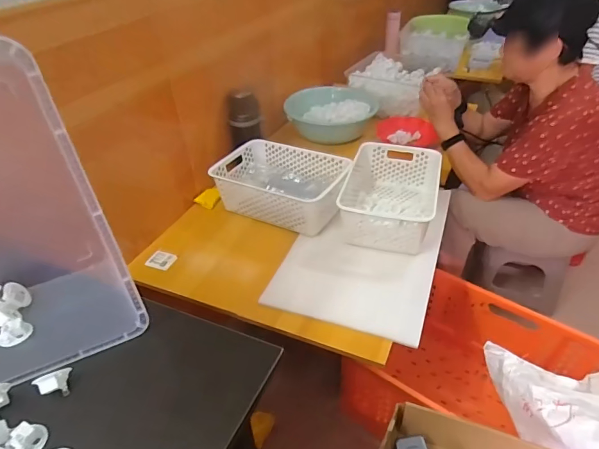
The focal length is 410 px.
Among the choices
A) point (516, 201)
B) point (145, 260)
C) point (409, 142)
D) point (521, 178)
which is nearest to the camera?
point (145, 260)

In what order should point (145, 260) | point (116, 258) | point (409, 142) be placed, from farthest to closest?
point (409, 142), point (145, 260), point (116, 258)

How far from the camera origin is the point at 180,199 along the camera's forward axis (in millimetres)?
1064

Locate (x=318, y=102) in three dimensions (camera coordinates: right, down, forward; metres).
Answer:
(0.067, -0.404, 1.386)

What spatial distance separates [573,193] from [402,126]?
53.0cm

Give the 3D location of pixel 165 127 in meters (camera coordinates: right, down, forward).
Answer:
(-0.299, -0.218, 0.966)

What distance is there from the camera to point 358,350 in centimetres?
70.0

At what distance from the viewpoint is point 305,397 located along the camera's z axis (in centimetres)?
102.7

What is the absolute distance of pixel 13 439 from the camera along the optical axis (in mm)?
366

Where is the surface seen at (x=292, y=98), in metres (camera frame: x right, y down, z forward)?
(-0.017, -0.393, 1.320)

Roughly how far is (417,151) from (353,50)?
4.397 ft

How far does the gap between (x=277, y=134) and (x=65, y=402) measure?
1.020 meters

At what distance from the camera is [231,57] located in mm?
1070

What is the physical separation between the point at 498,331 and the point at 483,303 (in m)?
0.085

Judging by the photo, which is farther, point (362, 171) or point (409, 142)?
point (409, 142)

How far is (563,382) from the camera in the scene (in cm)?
71.0

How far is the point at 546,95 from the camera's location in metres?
0.978

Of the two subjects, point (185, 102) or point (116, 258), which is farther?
point (185, 102)

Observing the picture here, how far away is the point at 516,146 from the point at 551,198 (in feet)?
0.684

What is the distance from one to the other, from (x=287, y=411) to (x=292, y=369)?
0.343ft

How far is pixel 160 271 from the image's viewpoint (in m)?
0.869

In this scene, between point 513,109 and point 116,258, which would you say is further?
point 513,109

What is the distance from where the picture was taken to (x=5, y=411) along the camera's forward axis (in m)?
0.394
